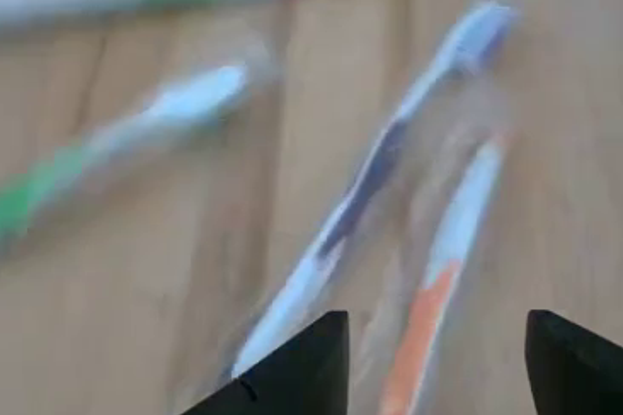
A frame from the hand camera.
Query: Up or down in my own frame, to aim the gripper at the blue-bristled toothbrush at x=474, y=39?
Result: up
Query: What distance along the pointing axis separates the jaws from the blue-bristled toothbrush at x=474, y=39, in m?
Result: 0.128 metres
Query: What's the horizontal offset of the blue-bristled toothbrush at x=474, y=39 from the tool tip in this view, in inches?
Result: 0.9 inches right
